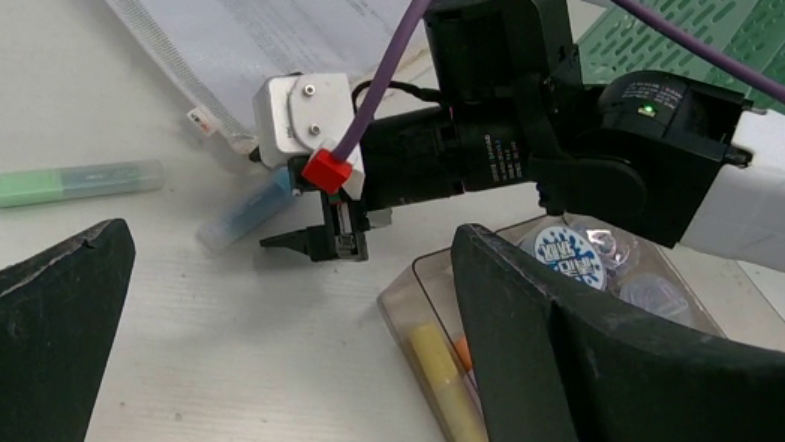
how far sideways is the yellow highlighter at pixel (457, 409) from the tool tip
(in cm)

right: 10.5

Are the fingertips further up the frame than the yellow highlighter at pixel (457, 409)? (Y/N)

Y

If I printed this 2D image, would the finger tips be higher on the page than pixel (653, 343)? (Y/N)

Y

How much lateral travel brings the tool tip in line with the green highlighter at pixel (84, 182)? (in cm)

left: 15.5

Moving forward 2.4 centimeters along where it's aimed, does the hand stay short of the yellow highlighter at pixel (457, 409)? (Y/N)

Y

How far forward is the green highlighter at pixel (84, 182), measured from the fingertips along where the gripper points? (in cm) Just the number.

17.1

